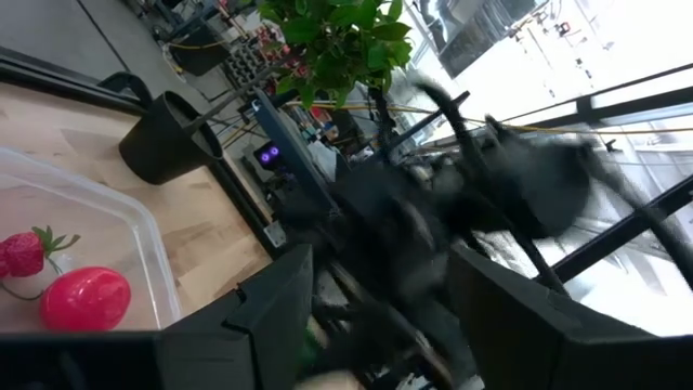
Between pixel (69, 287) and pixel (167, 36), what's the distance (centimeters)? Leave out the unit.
421
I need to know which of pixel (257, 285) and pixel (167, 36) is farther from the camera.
pixel (167, 36)
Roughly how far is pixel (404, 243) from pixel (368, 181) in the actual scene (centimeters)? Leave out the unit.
4
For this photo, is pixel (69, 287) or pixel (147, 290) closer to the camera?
pixel (69, 287)
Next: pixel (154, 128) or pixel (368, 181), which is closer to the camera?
pixel (368, 181)
